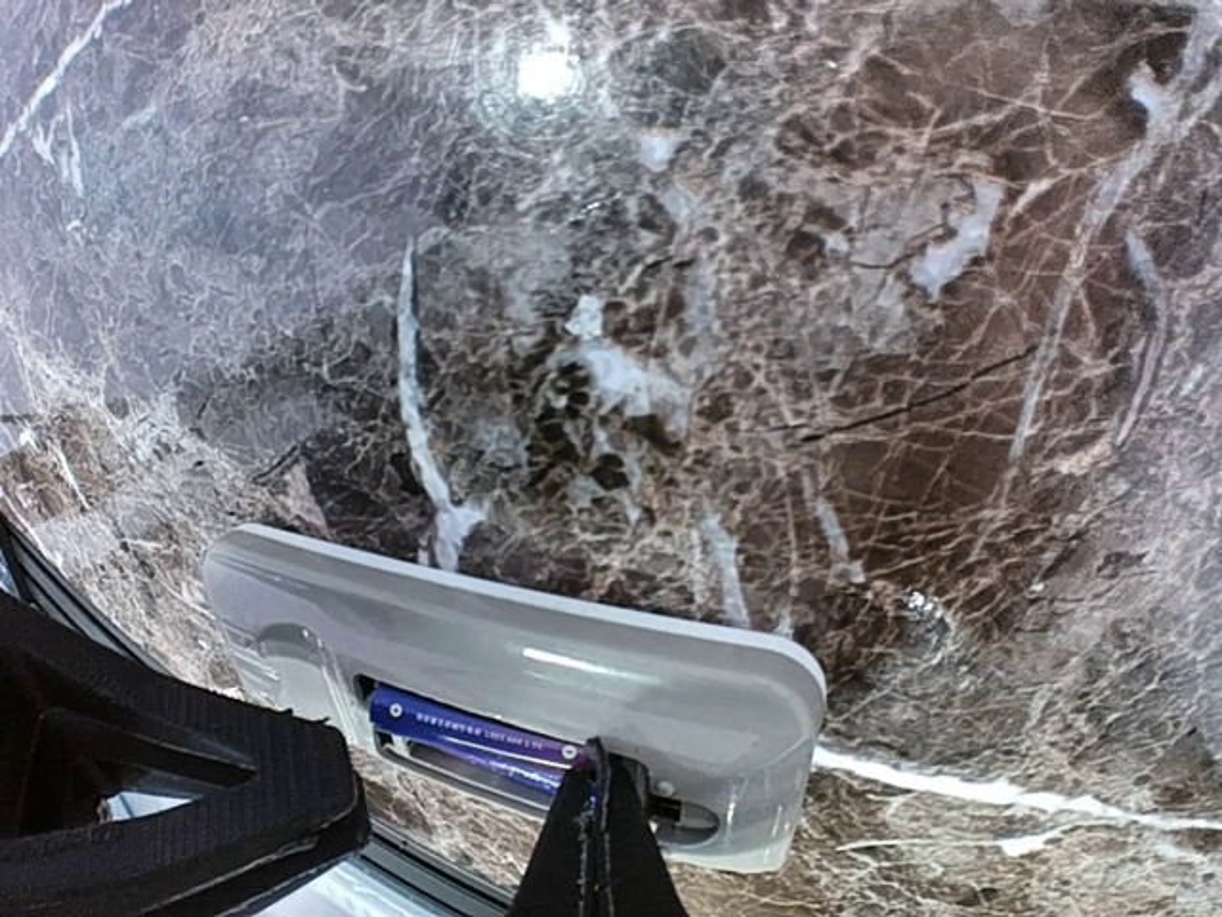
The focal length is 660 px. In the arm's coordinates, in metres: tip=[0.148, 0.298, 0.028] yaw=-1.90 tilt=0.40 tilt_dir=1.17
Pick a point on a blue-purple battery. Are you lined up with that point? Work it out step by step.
Blue-purple battery: at (531, 759)
Spot straight below the gripper: (643, 702)
Offset right in the picture ≈ -0.012 m
Offset up in the picture ≈ 0.001 m
Picture right, in the arm's axes = (cos(yaw), sin(yaw)) = (cos(-1.90), sin(-1.90)) = (-0.323, -0.946)
Picture up, in the arm's axes = (-sin(yaw), cos(yaw)) = (0.946, -0.323)
Move = offset right × picture right + offset up × picture up = -0.012 × (-0.323, -0.946) + 0.001 × (0.946, -0.323) = (0.005, 0.011) m
Goal = tip + move = (0.148, 0.298) + (0.005, 0.011) = (0.153, 0.309) m
Length of the move = √(0.005² + 0.011²) = 0.012 m
Lined up (within 0.02 m)? 0.012 < 0.02, so yes
